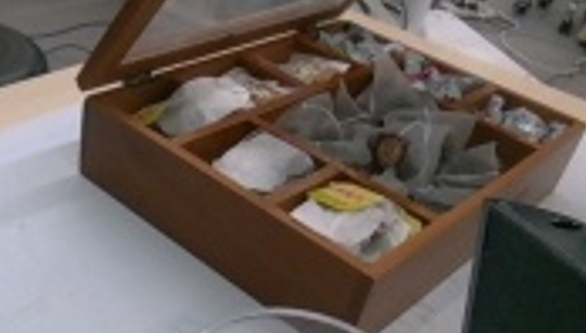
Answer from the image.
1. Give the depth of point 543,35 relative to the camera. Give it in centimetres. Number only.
315.7
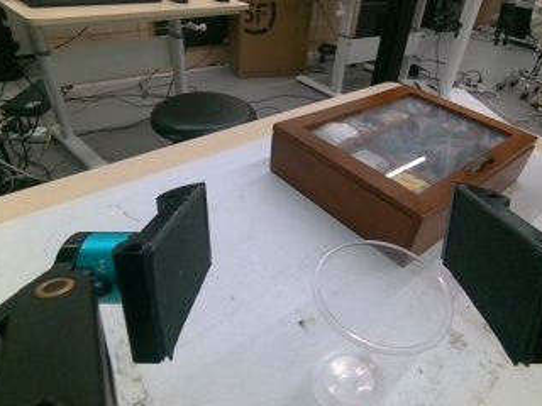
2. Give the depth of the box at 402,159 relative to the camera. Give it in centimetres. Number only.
37.7
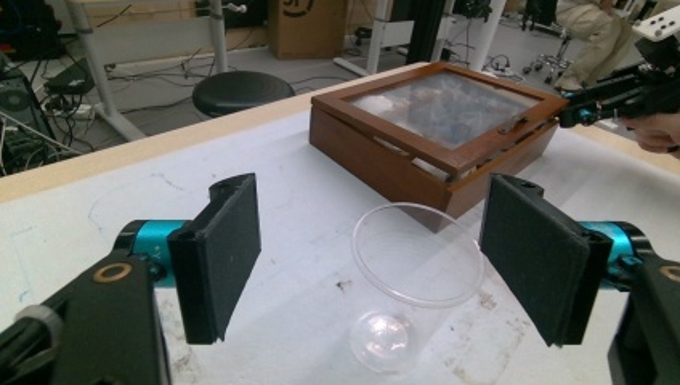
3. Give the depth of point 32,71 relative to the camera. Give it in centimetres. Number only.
198.0
